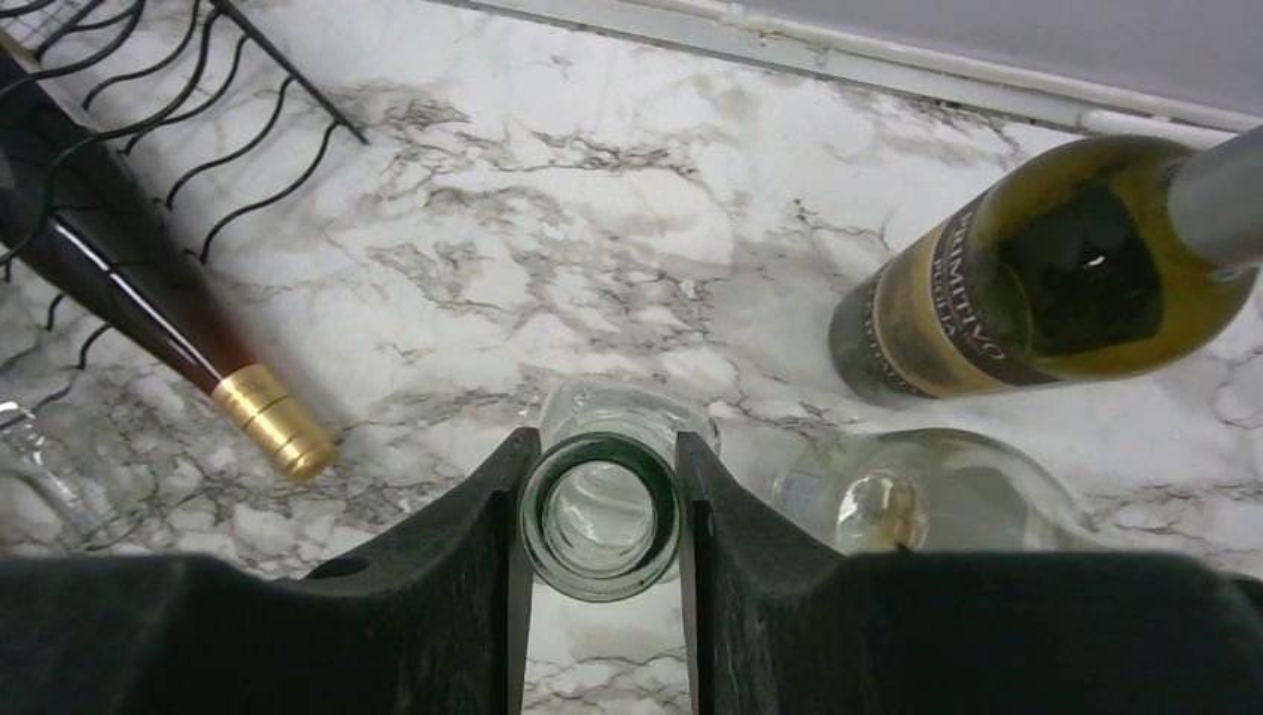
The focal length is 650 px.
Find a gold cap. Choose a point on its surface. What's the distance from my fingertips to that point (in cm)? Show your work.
Where the fingertips would meet: pixel (612, 443), depth ≈ 14.9 cm
Gold cap: pixel (252, 395), depth ≈ 32.8 cm
Forward = object depth − fingertip depth = 32.8 − 14.9 = 17.9 cm
Right of the fingertips ≈ -19.0 cm
Down from the fingertips ≈ -0.1 cm
Distance = √(forward² + right² + down²) = √(17.9² + (-19.0)² + (-0.1)²) = 26.1 cm
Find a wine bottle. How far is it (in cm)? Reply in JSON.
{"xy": [81, 222], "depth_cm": 32.3}
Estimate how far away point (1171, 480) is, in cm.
36.2
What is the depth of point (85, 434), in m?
0.376
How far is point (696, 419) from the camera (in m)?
0.353
